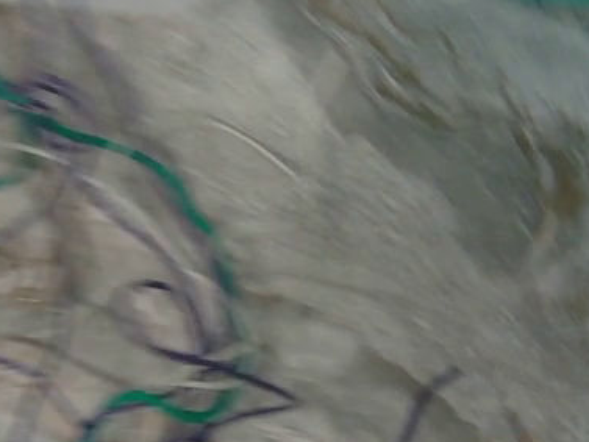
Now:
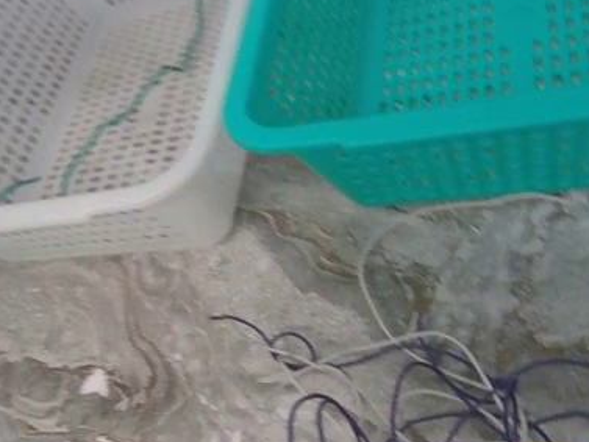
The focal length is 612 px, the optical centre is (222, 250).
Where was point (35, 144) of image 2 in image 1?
out of view
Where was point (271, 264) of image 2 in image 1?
[287, 70]
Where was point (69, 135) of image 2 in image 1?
out of view
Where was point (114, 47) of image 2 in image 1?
out of view
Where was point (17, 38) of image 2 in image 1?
out of view
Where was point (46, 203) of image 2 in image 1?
out of view
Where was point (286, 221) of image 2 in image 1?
out of view
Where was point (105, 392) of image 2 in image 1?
out of view
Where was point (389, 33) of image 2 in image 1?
out of view
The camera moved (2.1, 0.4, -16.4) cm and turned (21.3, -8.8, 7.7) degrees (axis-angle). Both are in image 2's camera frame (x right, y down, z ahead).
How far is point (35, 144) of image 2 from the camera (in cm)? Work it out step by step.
Same point in image 1: out of view, so can't triangulate
Estimated depth: about 50.9 cm
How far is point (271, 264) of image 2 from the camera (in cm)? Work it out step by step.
Same point in image 1: (287, 70)
Lens distortion: small
Corrected for the turn = (287, 70) rotated by (-21.3, 8.8, -7.7) degrees = (371, 287)
Parallax in x = 371 - 271 = 100 px
Pixels from centre = 371 - 222 = 149 px
Depth = (focal length * move right - pixels from centre * move ahead) / parallax = (612 * 2.1 - 149 * (-16.4)) / 100 = (1285.2 - (-2443.6)) / 100 = 3728.8 / 100 = 37.3 cm
